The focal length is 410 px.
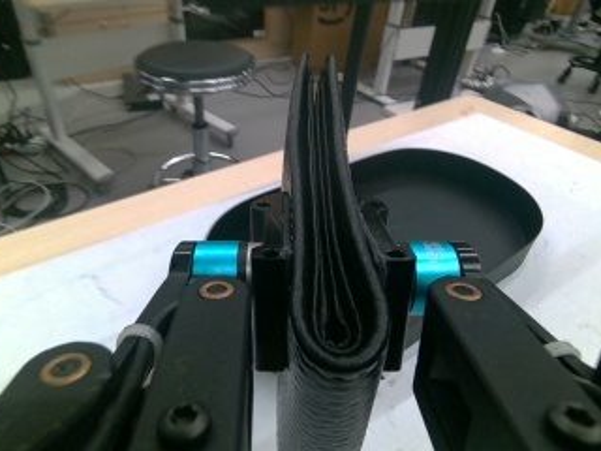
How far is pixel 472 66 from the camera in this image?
2.533m

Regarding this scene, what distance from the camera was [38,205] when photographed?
52.07 inches

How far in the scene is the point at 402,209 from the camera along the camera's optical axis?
380 mm

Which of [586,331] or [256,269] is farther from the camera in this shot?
[586,331]

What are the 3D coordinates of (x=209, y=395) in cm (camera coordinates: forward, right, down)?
(5.2, -1.2, 2.2)

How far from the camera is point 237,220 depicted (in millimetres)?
313

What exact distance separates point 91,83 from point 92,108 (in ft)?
0.961

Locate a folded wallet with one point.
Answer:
(323, 188)

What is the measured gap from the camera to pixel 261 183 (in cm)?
41.1

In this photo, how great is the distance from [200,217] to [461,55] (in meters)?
1.243

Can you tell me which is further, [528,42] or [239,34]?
[528,42]

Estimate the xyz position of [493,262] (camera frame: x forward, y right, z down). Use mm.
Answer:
(336, 155, 30)

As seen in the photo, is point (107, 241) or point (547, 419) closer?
point (547, 419)

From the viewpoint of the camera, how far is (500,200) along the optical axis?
15.04 inches

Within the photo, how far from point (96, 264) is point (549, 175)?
18.06 inches

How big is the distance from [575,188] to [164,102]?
192.1 cm

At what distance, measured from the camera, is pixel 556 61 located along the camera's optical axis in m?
3.082

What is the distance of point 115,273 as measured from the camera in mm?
287
